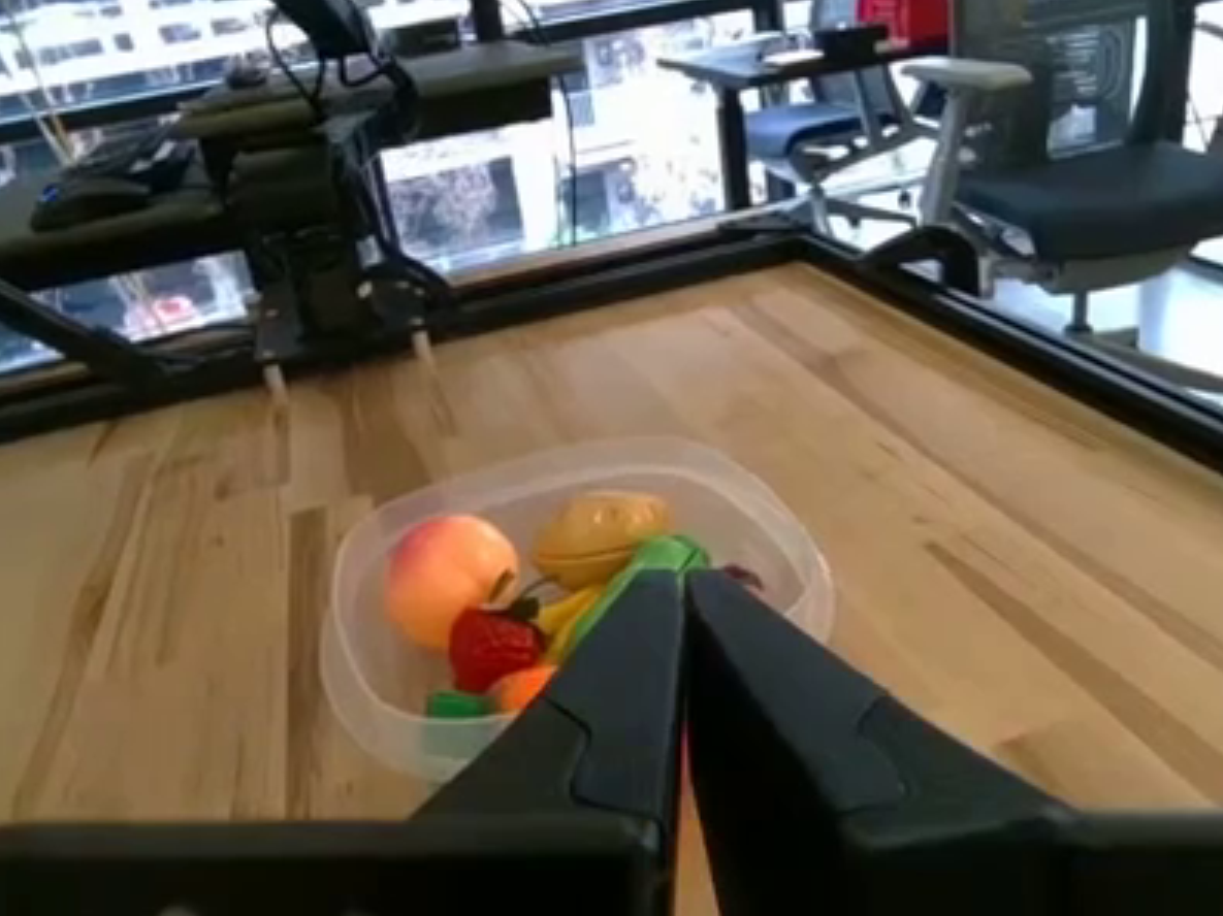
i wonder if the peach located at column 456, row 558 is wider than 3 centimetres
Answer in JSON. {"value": true}
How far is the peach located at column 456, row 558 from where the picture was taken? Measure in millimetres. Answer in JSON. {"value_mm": 386}
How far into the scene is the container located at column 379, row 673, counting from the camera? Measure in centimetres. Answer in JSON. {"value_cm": 37.2}
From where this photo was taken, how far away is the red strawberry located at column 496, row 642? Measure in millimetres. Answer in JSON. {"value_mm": 357}
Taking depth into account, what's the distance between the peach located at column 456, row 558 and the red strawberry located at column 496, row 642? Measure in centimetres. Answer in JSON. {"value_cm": 4.4}
